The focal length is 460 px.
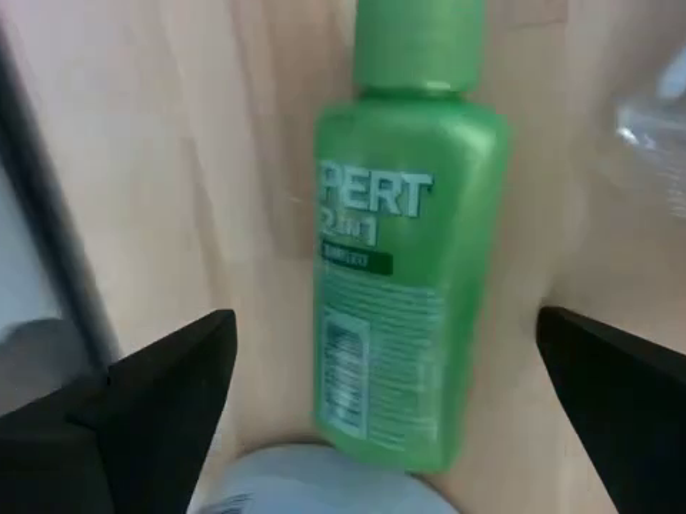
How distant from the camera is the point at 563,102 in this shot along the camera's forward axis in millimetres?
88

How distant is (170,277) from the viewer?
0.136 metres

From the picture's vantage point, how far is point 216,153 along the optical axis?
11.5cm

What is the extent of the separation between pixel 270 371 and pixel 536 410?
0.074m

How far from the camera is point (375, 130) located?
7.6 centimetres

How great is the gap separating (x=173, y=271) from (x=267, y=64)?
65mm

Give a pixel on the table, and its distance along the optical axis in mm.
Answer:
(259,170), 114 mm

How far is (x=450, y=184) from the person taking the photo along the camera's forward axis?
0.076 metres

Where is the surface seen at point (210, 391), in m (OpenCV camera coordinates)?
(-0.025, 0.026, 0.091)

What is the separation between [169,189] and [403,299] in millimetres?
74

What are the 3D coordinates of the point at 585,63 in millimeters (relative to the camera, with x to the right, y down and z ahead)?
(45, -36, 85)

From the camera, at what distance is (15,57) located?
0.401 feet

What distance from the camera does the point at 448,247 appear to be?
0.080 metres

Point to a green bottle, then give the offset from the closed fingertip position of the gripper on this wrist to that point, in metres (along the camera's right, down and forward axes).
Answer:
(393, 271), offset (-0.005, -0.015, -0.025)

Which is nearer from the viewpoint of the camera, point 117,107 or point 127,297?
point 117,107

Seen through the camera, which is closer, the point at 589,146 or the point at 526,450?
the point at 589,146

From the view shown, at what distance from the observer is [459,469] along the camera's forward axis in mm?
133

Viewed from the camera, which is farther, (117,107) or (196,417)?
(117,107)

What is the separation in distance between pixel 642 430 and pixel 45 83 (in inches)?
6.14
